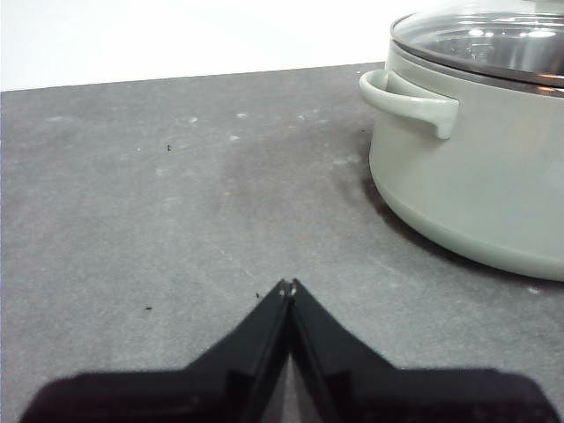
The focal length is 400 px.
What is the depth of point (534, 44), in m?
0.360
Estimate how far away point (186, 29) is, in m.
0.663
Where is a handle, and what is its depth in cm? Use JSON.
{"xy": [414, 101], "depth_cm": 23.8}
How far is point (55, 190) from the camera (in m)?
0.397
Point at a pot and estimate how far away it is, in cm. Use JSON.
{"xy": [467, 150], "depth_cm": 24.3}
